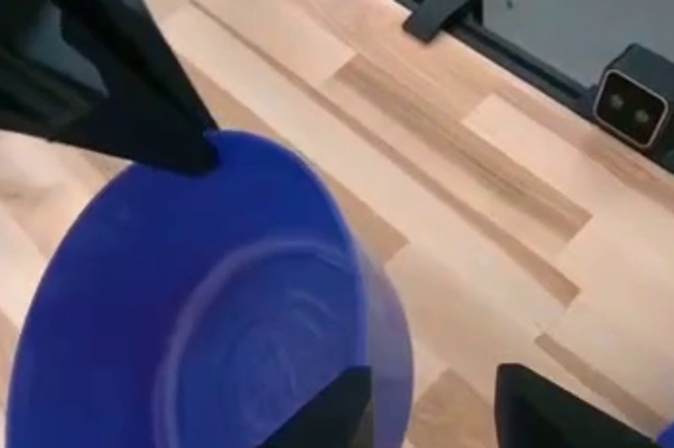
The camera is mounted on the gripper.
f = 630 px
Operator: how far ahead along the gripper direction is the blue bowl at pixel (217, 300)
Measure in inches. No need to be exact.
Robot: 3 inches
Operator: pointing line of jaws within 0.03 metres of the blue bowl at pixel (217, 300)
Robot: no
